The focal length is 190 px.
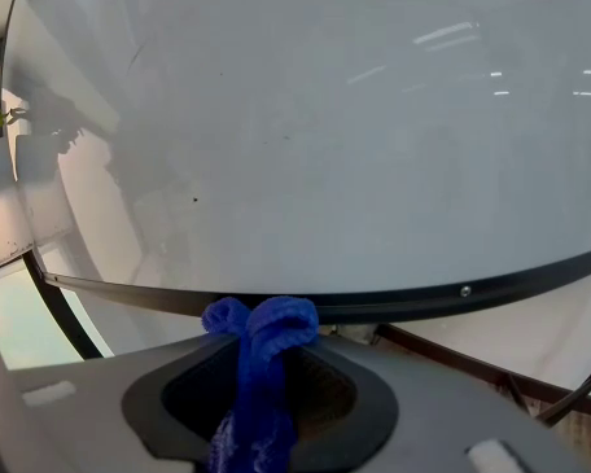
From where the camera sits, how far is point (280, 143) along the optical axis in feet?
0.235

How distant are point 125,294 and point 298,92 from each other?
18.6 cm

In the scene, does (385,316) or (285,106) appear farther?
(385,316)

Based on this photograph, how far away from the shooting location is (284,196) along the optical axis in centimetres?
8.0

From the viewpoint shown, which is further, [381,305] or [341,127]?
[381,305]

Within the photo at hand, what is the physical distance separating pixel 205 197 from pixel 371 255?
0.080 metres

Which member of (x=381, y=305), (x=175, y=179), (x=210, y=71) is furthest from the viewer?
(x=381, y=305)

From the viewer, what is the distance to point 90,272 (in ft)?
0.408

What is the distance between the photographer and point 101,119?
0.227 feet

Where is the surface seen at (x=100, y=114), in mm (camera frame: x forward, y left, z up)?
(68, 110, 72)

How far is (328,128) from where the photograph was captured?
0.068 m

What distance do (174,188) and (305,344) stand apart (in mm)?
97

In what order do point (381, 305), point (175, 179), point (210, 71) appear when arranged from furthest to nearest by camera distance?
point (381, 305) > point (175, 179) > point (210, 71)

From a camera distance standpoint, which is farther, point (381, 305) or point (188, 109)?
point (381, 305)

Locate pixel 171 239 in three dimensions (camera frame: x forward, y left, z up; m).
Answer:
(0.095, 0.068, -0.002)

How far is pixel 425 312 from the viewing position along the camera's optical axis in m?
0.086

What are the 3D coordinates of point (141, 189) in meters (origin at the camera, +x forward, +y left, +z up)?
(0.085, 0.083, 0.026)

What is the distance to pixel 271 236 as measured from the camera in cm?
8.7

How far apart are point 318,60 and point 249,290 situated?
10.8 centimetres

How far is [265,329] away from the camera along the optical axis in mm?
87

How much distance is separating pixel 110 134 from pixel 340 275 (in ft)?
0.476

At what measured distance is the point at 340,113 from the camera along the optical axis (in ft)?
0.214

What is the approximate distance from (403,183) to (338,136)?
31 mm
